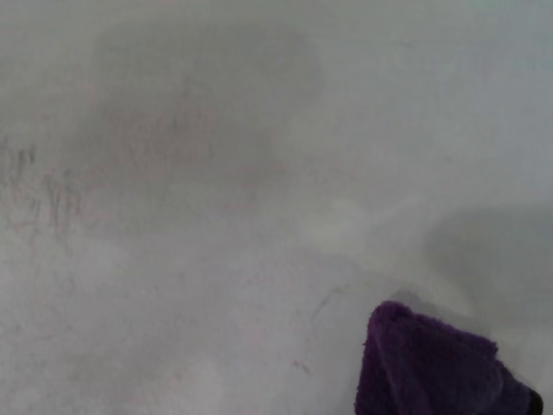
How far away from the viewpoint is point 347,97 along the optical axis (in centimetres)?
24.8

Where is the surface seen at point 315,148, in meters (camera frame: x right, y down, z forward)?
(0.015, -0.028, 0.240)

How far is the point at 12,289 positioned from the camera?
0.224 m

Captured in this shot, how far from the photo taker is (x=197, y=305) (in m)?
0.221

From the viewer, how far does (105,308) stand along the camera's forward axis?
0.221 m

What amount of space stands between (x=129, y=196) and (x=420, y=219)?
0.130m

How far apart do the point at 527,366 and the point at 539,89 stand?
12.7 centimetres

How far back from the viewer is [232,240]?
229mm

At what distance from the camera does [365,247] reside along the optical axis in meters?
0.227

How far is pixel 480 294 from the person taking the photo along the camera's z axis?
0.221 m

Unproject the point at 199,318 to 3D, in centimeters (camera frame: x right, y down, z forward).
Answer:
(-3.5, 4.6, 22.0)

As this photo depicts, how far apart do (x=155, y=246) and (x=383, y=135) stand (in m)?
0.114

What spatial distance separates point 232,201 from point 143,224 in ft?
0.133

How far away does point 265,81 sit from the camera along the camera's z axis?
0.251m

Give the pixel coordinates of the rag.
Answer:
[433, 363]
